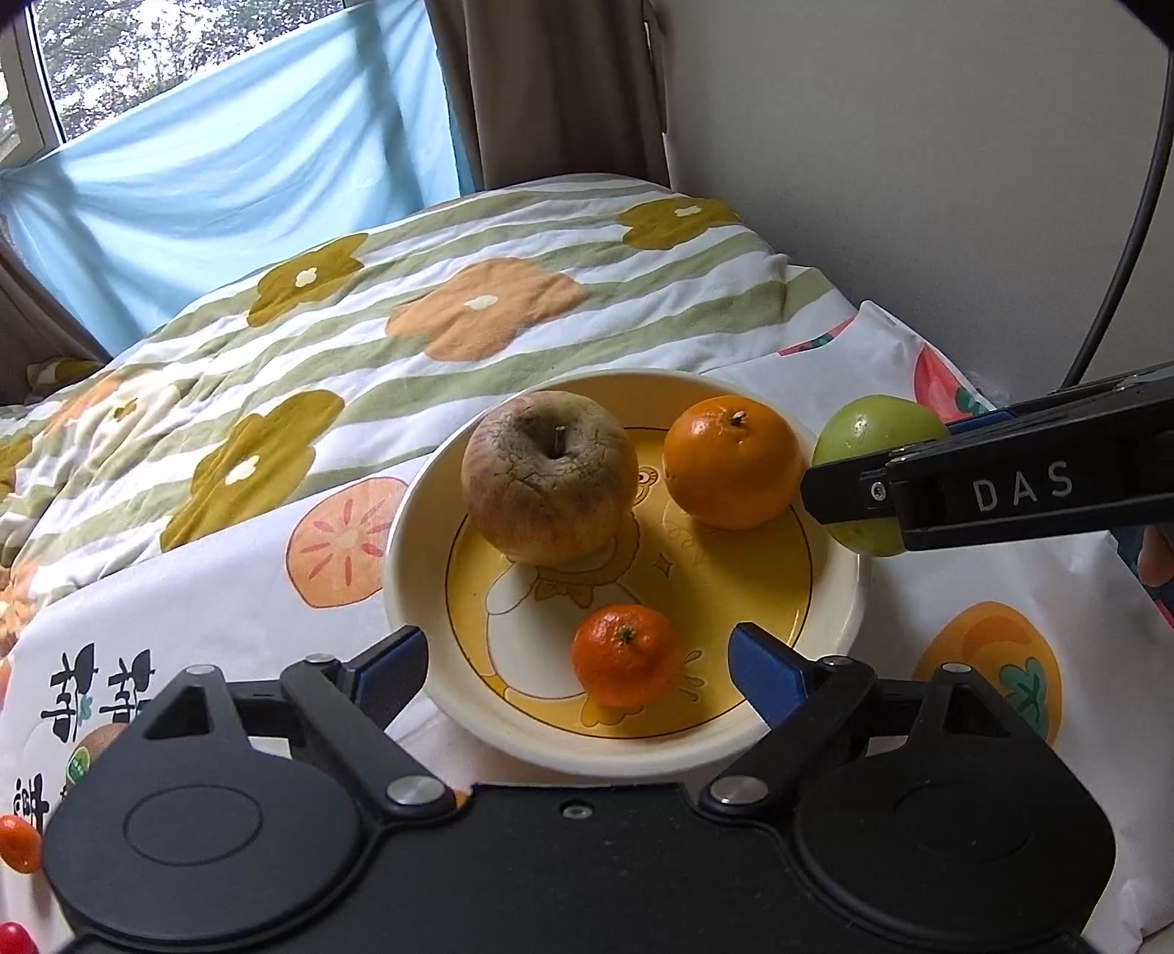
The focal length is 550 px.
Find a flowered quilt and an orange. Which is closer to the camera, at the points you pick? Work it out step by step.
Flowered quilt: pixel (328, 369), depth ≈ 69.4 cm
Orange: pixel (735, 465), depth ≈ 20.7 cm
Comparison: 20.7 < 69.4
Closer: orange
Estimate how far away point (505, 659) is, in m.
0.213
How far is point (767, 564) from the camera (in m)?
0.224
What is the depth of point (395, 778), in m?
0.064
